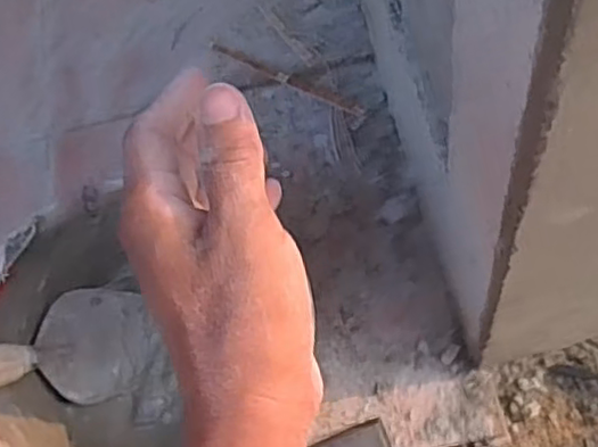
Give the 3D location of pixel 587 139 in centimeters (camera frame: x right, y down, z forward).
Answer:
(12.0, -3.5, 30.4)

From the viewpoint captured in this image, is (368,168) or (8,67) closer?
(368,168)

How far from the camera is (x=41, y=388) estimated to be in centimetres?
59.2

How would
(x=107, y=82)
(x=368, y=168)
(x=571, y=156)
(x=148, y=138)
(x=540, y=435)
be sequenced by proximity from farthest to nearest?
1. (x=107, y=82)
2. (x=368, y=168)
3. (x=540, y=435)
4. (x=571, y=156)
5. (x=148, y=138)

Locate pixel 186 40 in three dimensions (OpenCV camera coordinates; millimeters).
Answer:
(-120, -196, 805)

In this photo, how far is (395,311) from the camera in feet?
2.17

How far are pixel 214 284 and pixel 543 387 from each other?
463 mm

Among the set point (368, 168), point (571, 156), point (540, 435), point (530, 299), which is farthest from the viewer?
point (368, 168)

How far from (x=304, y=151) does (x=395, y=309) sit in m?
0.18

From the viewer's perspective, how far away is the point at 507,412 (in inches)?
24.44

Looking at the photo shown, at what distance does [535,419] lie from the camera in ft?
2.04

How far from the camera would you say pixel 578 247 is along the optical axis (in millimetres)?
427

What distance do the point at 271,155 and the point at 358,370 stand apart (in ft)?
0.76

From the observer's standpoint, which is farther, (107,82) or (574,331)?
(107,82)

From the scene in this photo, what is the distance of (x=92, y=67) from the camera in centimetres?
81.0

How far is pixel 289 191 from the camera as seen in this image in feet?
2.38

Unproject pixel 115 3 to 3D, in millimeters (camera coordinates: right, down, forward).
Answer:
(-203, -244, 839)

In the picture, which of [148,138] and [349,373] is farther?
[349,373]

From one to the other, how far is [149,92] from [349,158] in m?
0.23

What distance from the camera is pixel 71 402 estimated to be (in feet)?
2.00

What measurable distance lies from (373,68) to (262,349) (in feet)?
1.83

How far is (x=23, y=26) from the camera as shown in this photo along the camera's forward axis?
844mm

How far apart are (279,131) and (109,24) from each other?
241mm
